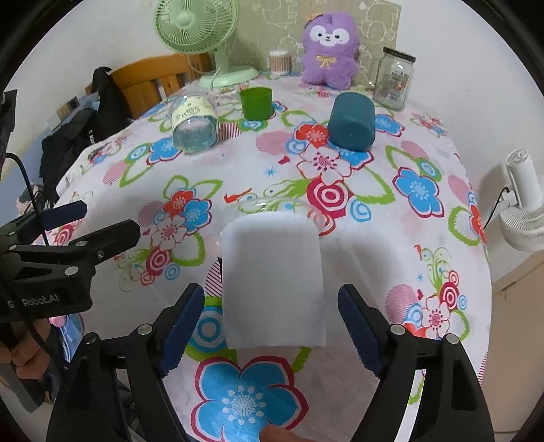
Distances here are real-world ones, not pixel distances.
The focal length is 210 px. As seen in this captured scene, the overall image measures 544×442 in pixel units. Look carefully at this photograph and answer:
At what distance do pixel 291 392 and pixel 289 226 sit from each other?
11.9 centimetres

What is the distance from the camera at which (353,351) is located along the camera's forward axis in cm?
13.1

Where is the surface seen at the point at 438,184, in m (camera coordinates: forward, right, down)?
(0.220, 0.238, -0.067)

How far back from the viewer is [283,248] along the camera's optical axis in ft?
0.364

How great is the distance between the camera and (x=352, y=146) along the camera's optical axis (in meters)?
0.247

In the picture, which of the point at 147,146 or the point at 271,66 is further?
the point at 271,66

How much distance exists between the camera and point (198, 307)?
0.103 m

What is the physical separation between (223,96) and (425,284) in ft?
1.596

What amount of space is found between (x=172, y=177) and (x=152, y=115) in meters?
0.286

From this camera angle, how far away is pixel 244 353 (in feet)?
0.447

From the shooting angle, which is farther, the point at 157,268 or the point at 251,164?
the point at 251,164

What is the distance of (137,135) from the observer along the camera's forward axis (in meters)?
0.332

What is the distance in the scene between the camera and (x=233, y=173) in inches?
9.37

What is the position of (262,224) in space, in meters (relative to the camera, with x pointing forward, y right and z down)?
(0.114, -0.004, -0.004)

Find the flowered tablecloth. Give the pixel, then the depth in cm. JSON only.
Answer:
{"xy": [374, 238], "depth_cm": 18.2}

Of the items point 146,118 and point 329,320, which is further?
point 146,118

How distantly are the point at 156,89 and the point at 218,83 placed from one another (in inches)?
18.80

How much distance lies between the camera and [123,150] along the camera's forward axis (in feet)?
1.004

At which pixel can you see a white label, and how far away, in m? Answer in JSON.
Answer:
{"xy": [272, 282], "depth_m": 0.109}
